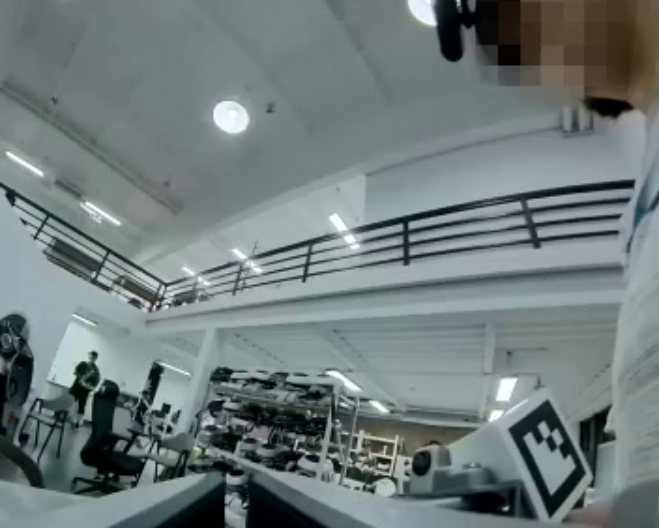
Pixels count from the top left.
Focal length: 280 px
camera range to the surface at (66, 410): 6 ft.
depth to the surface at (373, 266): 12 ft.
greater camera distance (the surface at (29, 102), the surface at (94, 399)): The surface at (29, 102).
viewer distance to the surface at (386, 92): 15 ft.
